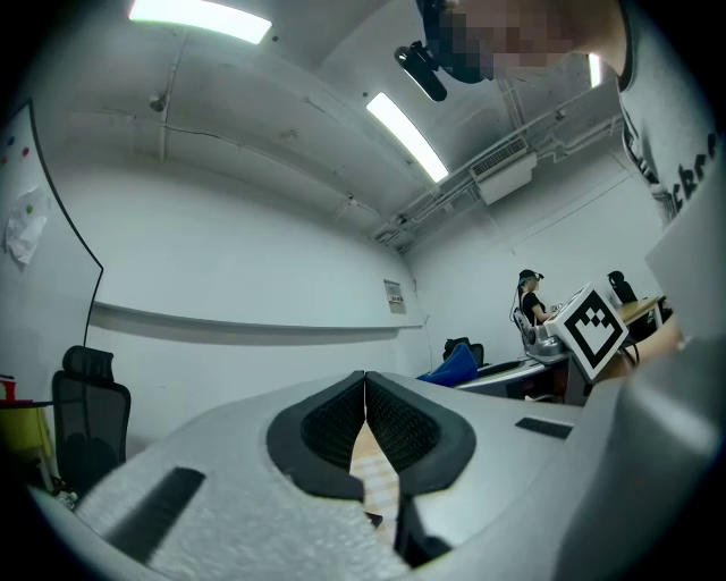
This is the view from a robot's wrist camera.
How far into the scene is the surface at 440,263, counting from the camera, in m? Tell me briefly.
2.8 metres, roughly.
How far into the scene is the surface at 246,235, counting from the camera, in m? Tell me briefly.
1.4 metres, roughly.
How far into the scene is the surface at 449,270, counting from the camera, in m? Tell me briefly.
2.7 metres, roughly.
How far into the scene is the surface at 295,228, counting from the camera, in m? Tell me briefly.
1.8 metres, roughly.
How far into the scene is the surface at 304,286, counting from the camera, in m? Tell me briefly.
1.6 metres, roughly.
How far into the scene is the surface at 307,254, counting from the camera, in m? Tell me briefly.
1.8 metres, roughly.
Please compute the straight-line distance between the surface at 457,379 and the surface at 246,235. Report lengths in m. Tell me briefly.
Estimated: 1.8 metres.
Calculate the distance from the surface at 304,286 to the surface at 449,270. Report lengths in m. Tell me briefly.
Around 2.3 metres, point to point.
